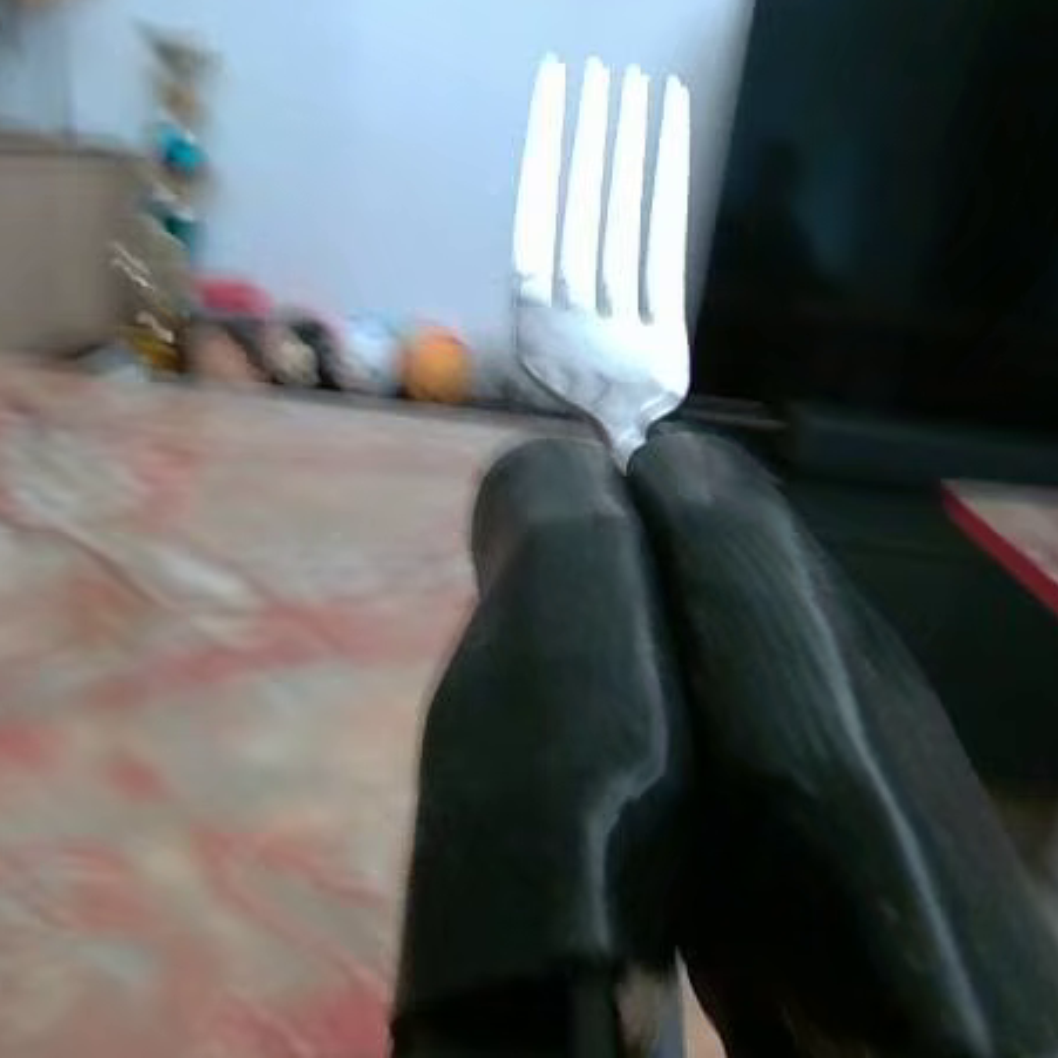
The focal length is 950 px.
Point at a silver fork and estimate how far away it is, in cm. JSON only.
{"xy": [601, 343], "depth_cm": 11.7}
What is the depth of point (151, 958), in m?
0.262
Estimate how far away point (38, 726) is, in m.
0.359
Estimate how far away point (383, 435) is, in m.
0.835
